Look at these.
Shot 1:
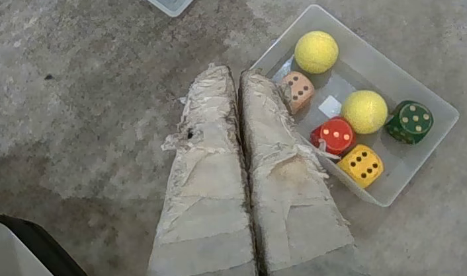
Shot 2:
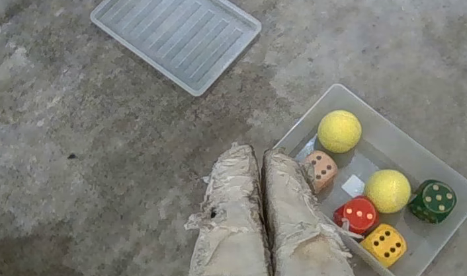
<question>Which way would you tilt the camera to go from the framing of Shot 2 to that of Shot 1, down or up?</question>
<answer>down</answer>
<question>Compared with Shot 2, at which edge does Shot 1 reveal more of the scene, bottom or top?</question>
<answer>bottom</answer>
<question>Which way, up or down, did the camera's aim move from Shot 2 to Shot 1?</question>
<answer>down</answer>
